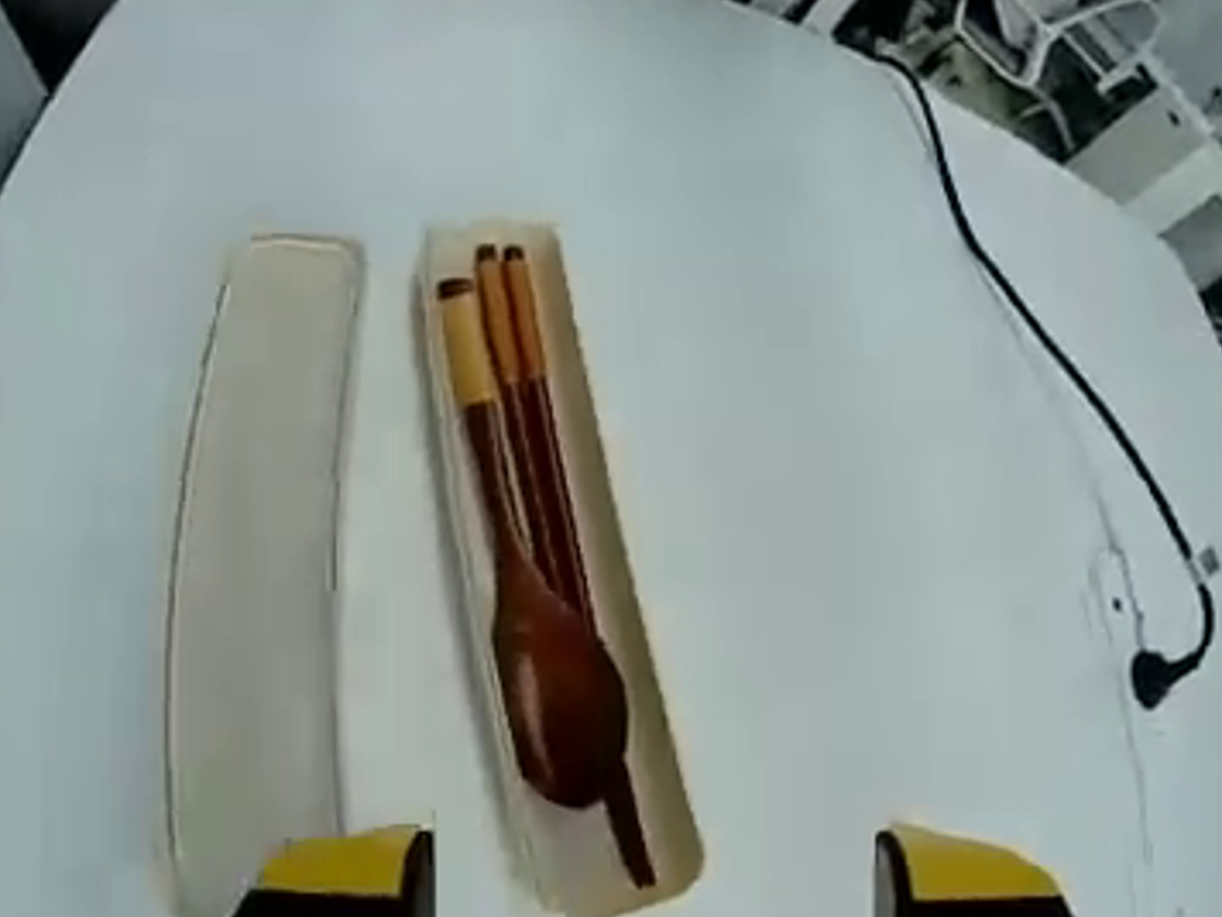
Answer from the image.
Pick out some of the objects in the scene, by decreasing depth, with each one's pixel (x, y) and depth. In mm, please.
1. black power cable: [1151, 674], 356 mm
2. wooden spoon: [564, 698], 206 mm

